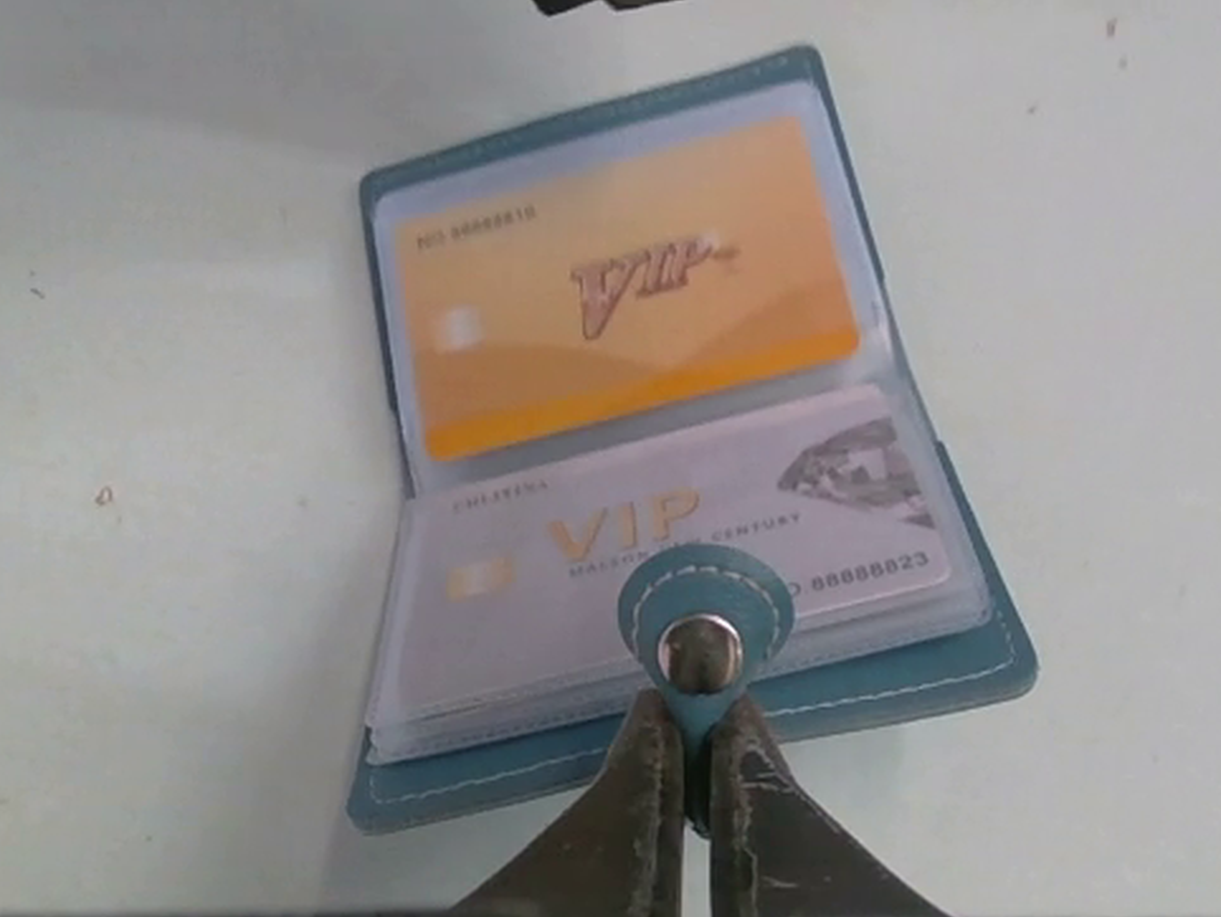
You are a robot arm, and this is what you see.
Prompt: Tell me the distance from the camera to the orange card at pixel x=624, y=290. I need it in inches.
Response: 8.3 inches.

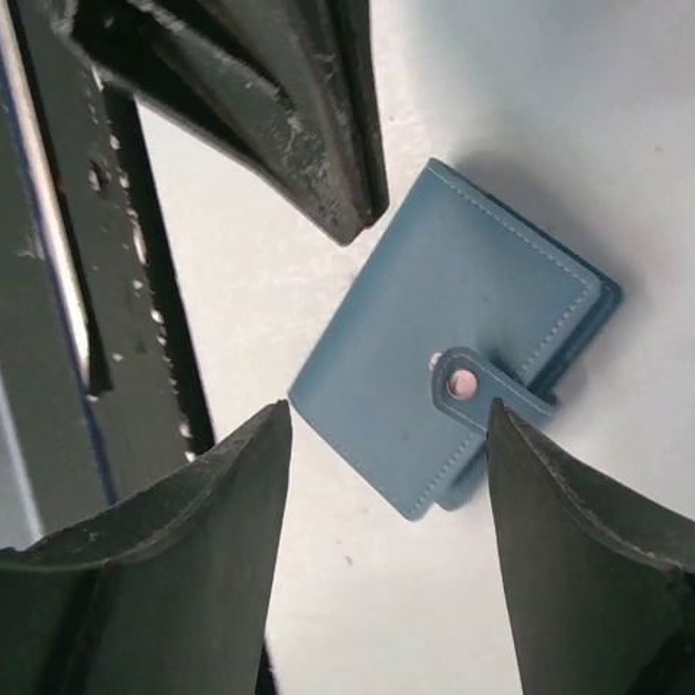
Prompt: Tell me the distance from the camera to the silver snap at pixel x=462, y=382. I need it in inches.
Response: 8.1 inches.

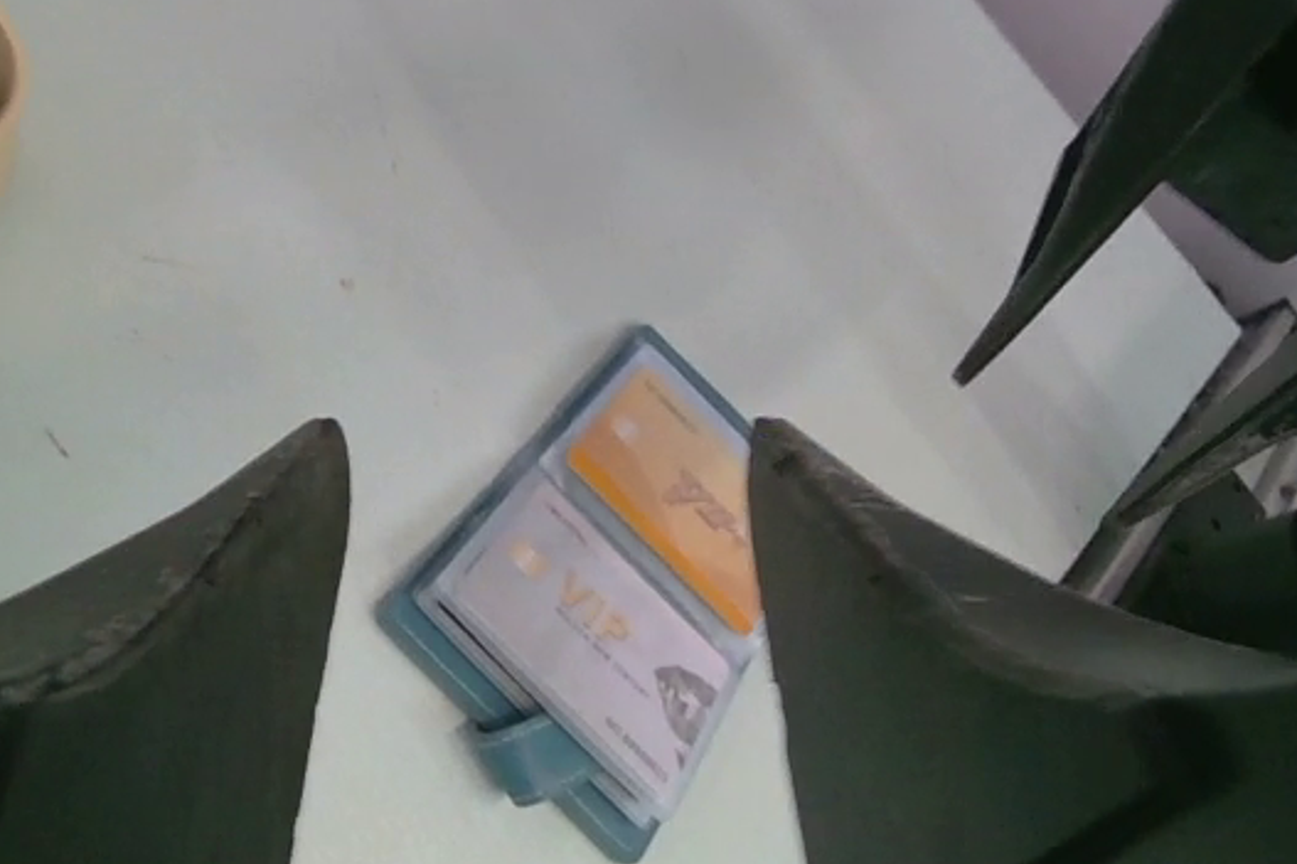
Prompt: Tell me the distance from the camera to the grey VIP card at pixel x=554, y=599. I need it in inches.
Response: 12.4 inches.

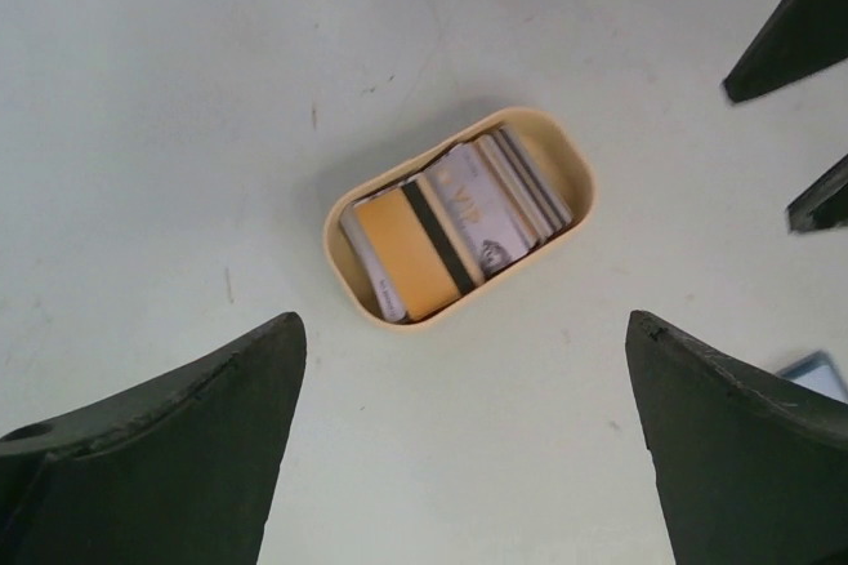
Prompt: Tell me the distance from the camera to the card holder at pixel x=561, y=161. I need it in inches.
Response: 16.2 inches.

